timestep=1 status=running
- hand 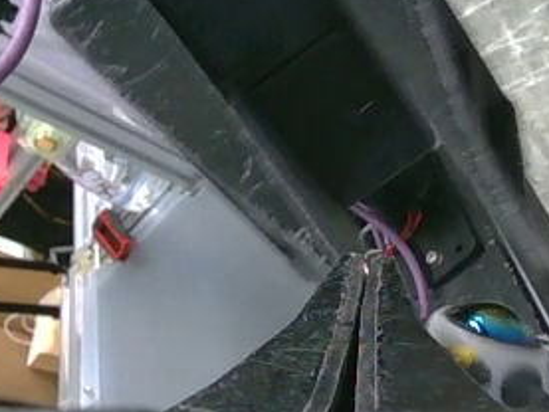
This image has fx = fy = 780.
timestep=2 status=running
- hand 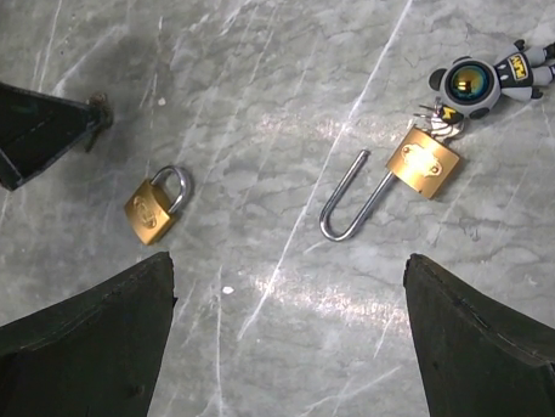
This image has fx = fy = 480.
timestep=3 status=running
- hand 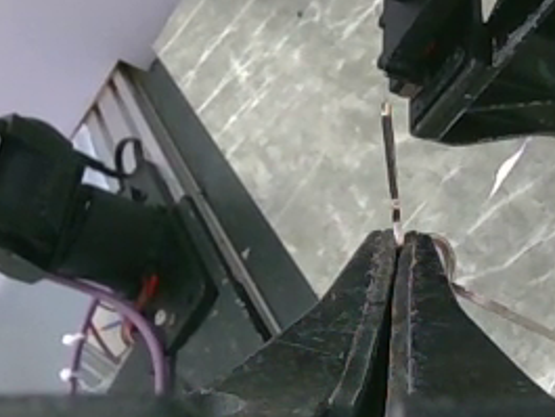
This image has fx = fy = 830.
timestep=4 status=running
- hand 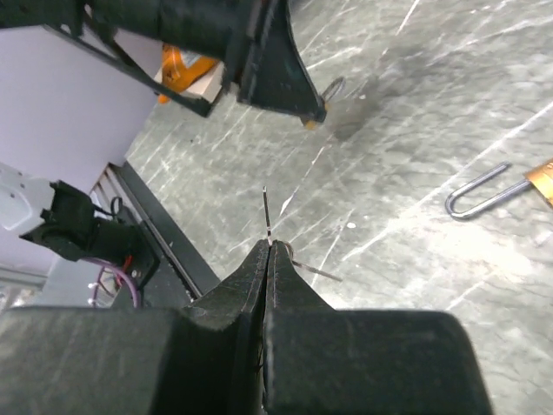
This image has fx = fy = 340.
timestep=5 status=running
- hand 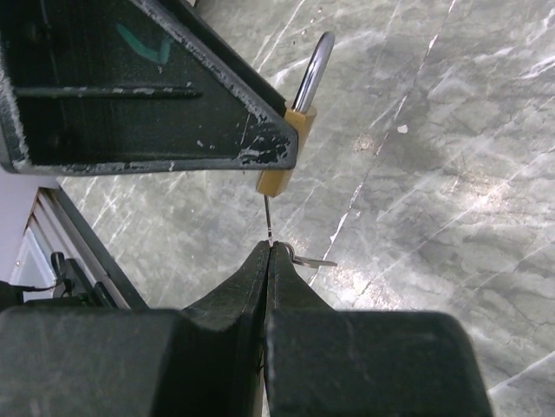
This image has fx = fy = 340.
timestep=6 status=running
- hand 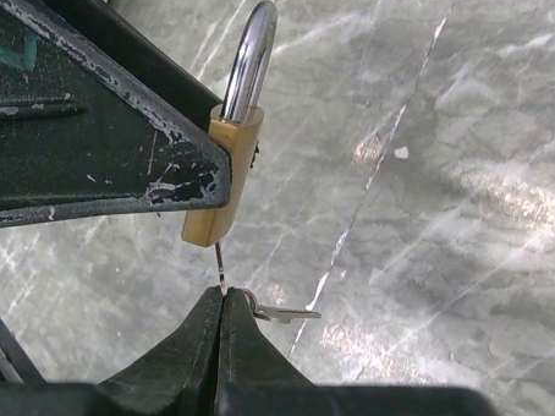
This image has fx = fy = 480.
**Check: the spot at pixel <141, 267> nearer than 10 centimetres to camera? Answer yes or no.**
No.

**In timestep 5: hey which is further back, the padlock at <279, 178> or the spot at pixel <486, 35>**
spot at pixel <486, 35>

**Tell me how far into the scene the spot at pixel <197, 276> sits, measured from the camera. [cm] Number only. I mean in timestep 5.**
31.7

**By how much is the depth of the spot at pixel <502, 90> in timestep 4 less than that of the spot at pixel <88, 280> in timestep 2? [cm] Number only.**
13.1

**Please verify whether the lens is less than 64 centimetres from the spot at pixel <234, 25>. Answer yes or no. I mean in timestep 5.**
Yes.

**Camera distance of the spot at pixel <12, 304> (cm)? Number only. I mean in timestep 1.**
194.7

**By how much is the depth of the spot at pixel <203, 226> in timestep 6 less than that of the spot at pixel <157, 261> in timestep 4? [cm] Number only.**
37.8

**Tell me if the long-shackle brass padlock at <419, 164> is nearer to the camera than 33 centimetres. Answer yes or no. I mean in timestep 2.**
Yes.

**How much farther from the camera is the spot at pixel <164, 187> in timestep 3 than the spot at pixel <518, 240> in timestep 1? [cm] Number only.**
48.6

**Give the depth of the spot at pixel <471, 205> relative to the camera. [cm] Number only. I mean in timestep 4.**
24.8

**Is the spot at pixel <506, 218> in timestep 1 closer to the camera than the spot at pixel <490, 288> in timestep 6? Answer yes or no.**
Yes.

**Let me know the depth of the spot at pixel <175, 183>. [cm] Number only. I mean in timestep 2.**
34.2

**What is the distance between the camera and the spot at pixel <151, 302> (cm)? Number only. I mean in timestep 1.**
91.2

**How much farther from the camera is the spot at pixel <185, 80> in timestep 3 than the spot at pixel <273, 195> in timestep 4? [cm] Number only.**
31.7

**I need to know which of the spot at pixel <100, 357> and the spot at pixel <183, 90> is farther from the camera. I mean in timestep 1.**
spot at pixel <100, 357>

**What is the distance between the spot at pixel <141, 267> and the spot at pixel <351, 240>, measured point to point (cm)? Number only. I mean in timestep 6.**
15.3

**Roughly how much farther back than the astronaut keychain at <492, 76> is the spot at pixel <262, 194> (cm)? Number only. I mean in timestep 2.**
9.2

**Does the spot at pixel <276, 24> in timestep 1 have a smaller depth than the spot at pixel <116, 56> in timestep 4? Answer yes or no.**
Yes.

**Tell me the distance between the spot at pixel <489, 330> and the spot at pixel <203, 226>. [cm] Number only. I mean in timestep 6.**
13.1

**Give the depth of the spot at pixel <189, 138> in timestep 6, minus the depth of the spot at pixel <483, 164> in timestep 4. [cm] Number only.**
-15.1

